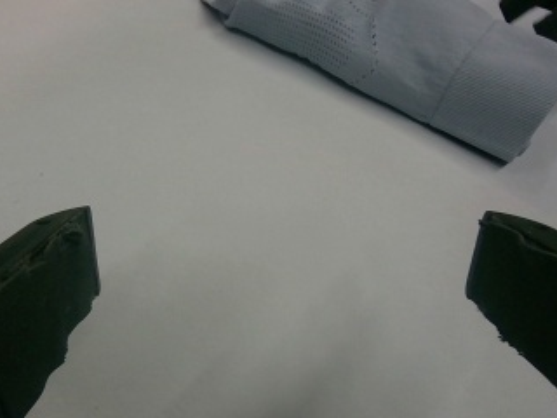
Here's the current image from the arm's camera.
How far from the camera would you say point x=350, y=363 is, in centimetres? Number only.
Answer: 14.8
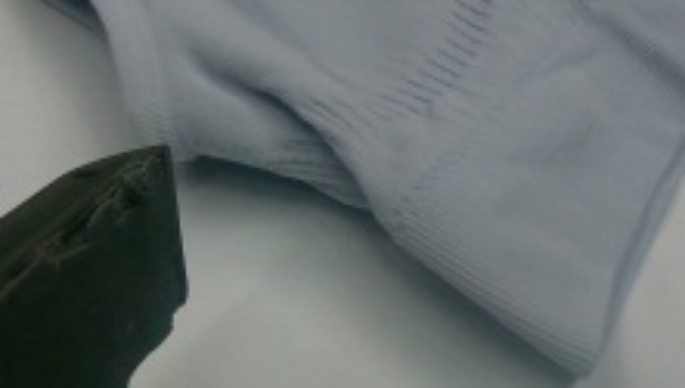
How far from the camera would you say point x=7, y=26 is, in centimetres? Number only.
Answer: 29.5
